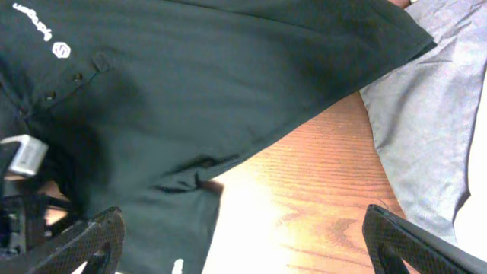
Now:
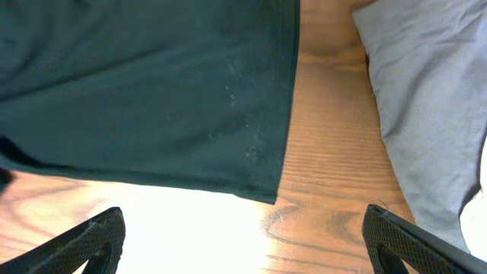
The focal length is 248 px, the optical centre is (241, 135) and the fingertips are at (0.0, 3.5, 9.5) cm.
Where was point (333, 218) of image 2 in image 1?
[333, 225]
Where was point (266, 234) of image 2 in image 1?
[268, 239]
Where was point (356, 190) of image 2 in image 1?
[353, 198]
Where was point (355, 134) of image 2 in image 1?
[351, 145]
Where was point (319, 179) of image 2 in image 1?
[319, 187]
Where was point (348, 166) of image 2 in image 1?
[345, 175]
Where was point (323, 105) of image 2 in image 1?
[320, 119]
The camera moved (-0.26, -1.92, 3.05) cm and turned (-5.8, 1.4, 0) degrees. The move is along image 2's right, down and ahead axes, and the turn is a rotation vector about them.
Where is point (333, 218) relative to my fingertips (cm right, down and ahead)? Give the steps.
In image 1: (333, 225)
Lens distortion: small
Corrected for the turn = (333, 225) rotated by (5.8, -1.4, 0) degrees = (323, 197)
Disparity in y = 197 - 218 = -21 px
Pixels from centre = 197 - 135 = 62 px
Depth = (focal length · move down - pixels from centre · move ahead) / disparity = (248 · (-1.92) - 62 · 3.05) / (-21) = (-476.16 - 189.1) / (-21) = -665.26 / (-21) = 31.7 cm
Right of the camera = (x - centre x) · depth / focal length = (333 - 241) · 31.7 / 248 = 11.8 cm
Down from the camera = (y - centre y) · depth / focal length = (218 - 135) · 31.7 / 248 = 10.6 cm
From the fingertips = (right, down, depth) - fingertips = (11.8, 10.6, 31.7) - (0.0, 3.5, 9.5) = (11.8, 7.1, 22.2) cm
Is that point where the fingertips would close? no
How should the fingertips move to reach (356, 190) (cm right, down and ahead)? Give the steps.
In image 1: (353, 198)
Lens distortion: small
Corrected for the turn = (353, 198) rotated by (5.8, -1.4, 0) degrees = (344, 171)
Disparity in y = 171 - 190 = -19 px
Pixels from centre = 171 - 135 = 36 px
Depth = (focal length · move down - pixels from centre · move ahead) / disparity = (248 · (-1.92) - 36 · 3.05) / (-19) = (-476.16 - 109.8) / (-19) = -585.96 / (-19) = 30.8 cm
Right of the camera = (x - centre x) · depth / focal length = (356 - 241) · 30.8 / 248 = 14.3 cm
Down from the camera = (y - centre y) · depth / focal length = (190 - 135) · 30.8 / 248 = 6.8 cm
From the fingertips = (right, down, depth) - fingertips = (14.3, 6.8, 30.8) - (0.0, 3.5, 9.5) = (14.3, 3.3, 21.3) cm
Is that point where the fingertips would close? no
